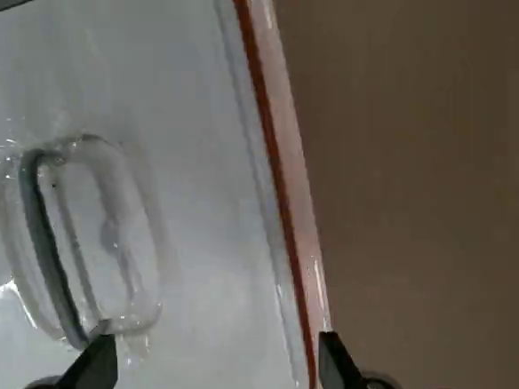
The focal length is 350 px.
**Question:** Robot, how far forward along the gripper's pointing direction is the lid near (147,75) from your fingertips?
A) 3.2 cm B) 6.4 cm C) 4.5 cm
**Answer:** C

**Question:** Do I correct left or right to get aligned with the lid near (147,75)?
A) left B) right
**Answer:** A

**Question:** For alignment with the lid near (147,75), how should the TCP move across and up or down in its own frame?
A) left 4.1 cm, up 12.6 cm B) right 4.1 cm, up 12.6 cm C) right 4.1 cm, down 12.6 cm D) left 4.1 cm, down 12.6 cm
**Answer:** A

